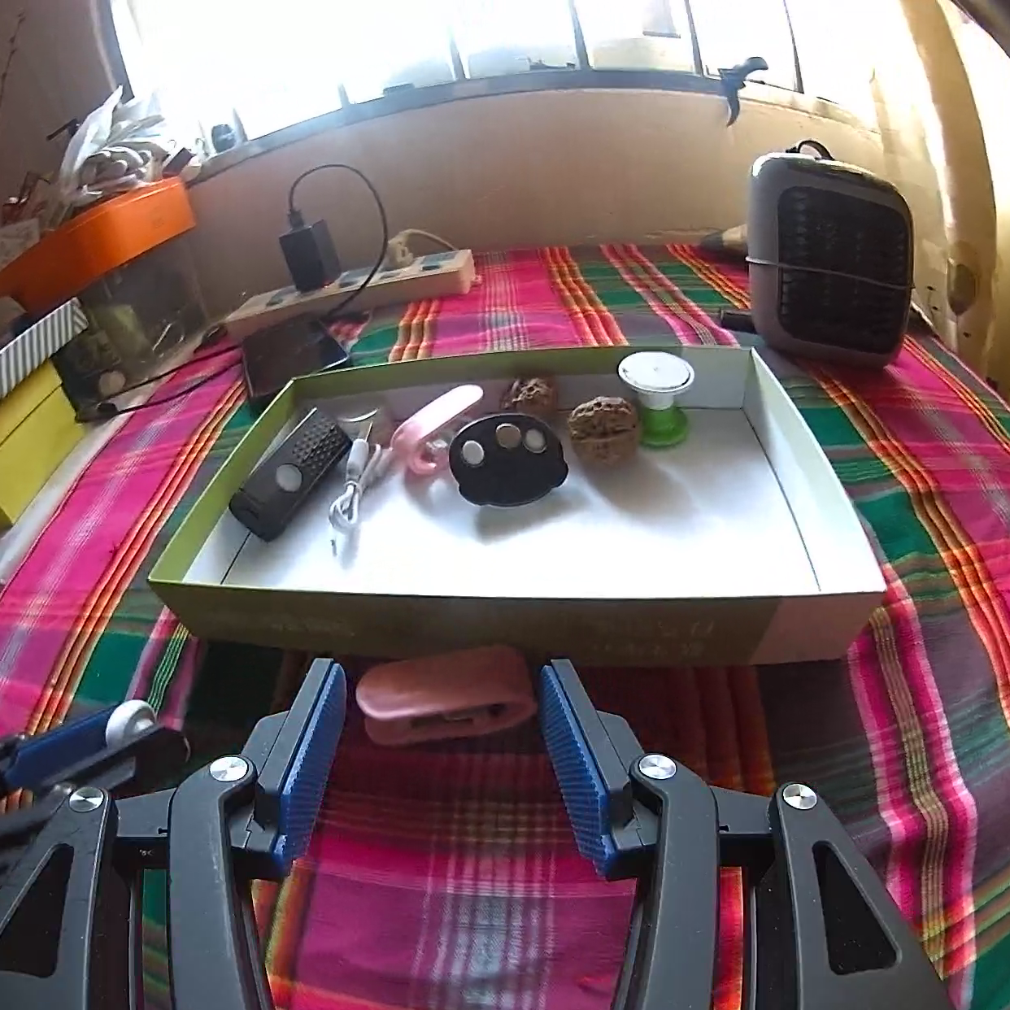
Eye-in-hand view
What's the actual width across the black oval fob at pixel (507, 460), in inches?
1.8 in
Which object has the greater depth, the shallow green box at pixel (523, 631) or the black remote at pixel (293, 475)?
The black remote
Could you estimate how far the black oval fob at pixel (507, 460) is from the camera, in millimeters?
195 mm
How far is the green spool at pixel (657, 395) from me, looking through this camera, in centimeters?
19.0 cm
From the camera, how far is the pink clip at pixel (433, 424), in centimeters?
21.1 cm
